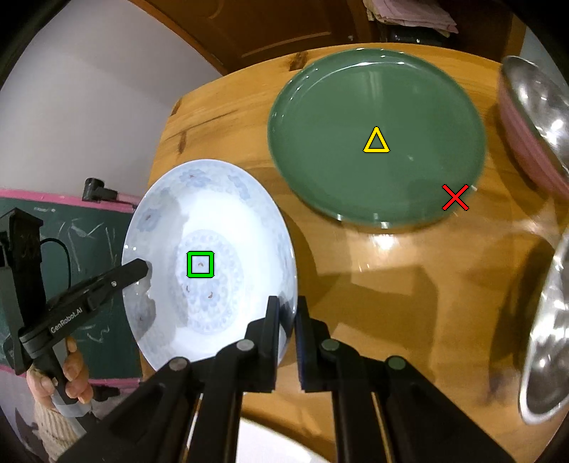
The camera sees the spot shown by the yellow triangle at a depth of 14 cm.
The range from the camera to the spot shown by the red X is 11 cm.
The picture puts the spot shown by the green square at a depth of 16 cm.
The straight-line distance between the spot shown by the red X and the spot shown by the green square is 19 cm.
